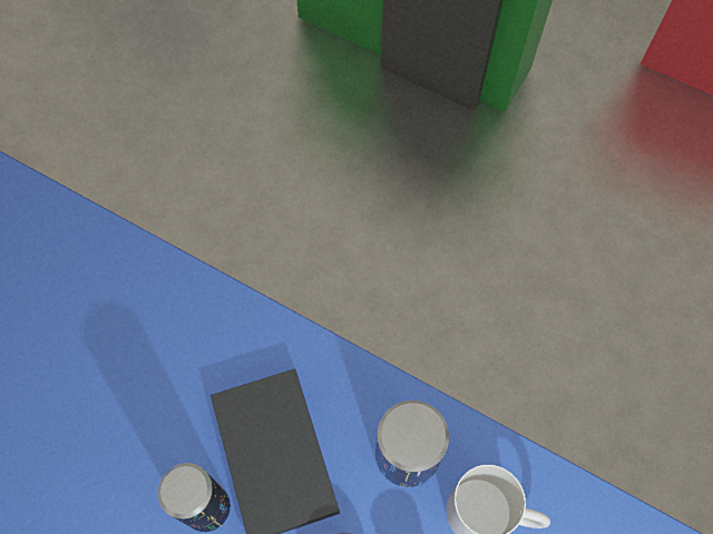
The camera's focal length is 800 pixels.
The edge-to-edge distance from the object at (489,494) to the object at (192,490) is 0.241m.
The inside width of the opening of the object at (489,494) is 0.070m.
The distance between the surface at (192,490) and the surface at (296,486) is 0.144m.
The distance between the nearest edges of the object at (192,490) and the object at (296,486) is 0.010m.
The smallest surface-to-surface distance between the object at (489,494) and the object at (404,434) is 0.027m.
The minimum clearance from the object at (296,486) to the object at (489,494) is 0.118m.
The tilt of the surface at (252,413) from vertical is 90°.
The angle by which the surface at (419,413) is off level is 0°.
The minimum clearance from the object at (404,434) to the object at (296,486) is 0.056m.
